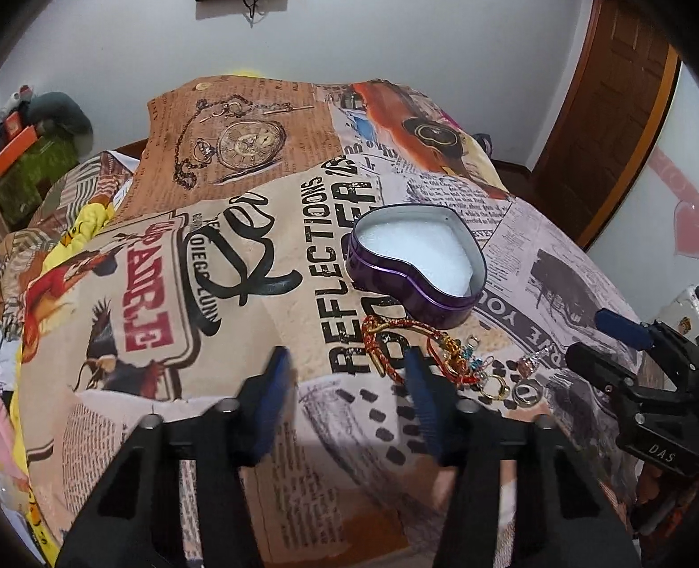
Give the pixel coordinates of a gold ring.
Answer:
[494, 387]

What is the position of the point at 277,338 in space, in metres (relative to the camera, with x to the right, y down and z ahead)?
(-0.043, 0.032, 0.156)

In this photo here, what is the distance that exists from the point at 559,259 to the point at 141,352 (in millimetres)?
392

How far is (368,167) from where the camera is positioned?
36.2 centimetres

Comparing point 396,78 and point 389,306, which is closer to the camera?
point 389,306

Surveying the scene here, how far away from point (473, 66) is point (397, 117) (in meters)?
1.144

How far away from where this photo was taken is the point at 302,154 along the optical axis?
0.412 meters

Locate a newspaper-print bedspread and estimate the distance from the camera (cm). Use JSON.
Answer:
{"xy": [240, 273], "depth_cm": 20.7}

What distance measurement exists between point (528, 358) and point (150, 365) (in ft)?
0.864

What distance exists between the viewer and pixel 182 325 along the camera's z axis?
0.170 metres

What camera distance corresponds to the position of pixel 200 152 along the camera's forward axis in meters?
0.392

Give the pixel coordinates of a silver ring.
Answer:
(526, 394)

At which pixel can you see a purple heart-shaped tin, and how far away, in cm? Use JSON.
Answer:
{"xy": [416, 269], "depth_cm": 16.7}

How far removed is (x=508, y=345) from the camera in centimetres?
17.2

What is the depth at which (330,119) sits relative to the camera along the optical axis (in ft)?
1.492

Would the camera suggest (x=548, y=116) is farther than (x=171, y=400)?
Yes

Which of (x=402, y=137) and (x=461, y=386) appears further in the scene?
(x=402, y=137)

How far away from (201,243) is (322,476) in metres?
0.197

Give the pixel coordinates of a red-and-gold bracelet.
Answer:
[392, 340]

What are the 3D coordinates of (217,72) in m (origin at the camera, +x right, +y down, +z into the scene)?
(-0.619, -0.991, 0.888)

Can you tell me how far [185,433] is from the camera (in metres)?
0.064

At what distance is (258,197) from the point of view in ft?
0.926
